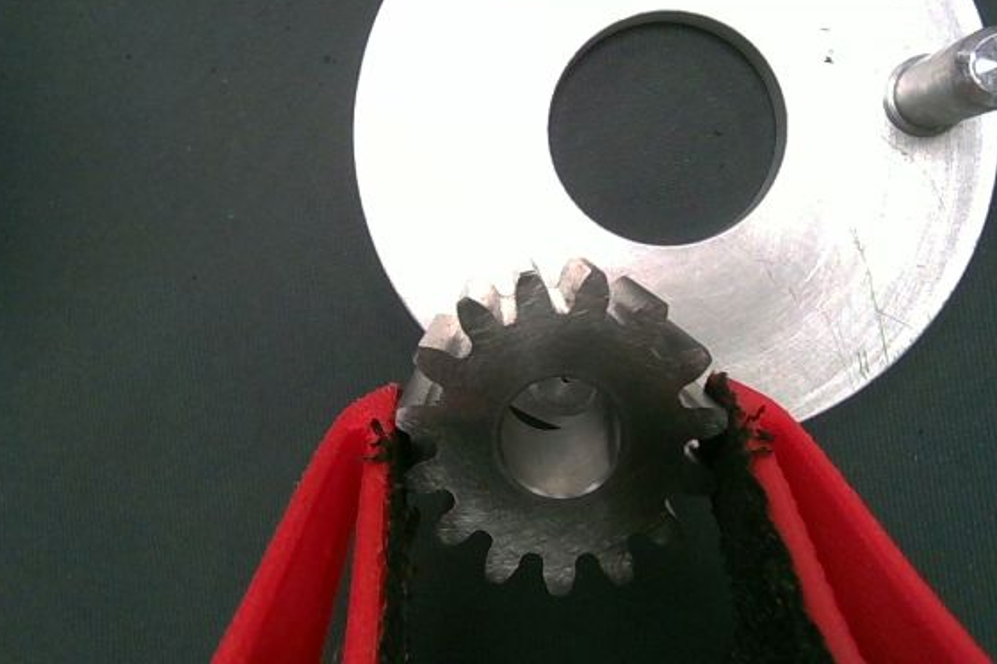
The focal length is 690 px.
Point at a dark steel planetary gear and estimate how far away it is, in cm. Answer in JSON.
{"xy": [558, 410], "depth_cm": 10.1}
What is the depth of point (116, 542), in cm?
15.7
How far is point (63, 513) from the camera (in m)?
0.158
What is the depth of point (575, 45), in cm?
14.5
